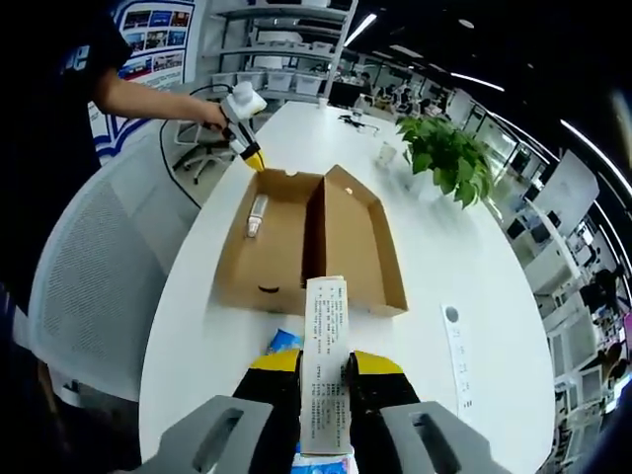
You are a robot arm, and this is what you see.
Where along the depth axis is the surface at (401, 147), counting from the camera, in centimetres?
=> ~102.6 cm
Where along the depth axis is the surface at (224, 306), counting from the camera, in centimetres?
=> ~31.1 cm
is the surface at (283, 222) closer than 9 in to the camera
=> no
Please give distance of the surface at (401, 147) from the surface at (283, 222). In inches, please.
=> ~37.2 in
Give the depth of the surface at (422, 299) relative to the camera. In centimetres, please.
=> ~40.9 cm
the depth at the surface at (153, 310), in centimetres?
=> ~27.5 cm
